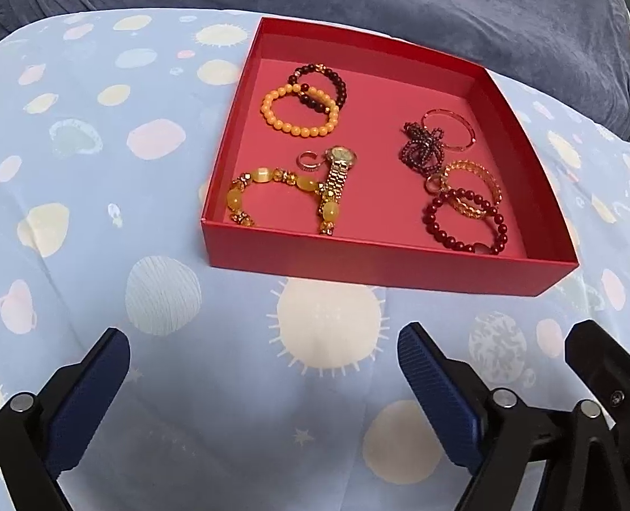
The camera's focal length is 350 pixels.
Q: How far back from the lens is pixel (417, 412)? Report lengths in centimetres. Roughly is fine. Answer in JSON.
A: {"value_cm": 18}
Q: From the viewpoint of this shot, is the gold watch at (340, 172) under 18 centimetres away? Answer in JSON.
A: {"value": false}
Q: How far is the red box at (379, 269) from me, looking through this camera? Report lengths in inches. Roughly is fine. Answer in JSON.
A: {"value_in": 8}
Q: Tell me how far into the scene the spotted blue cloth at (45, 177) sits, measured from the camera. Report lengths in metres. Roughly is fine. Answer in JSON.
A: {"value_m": 0.20}
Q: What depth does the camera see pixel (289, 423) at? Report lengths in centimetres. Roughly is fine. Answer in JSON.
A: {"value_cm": 16}
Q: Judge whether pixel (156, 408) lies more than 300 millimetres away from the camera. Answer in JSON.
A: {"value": false}
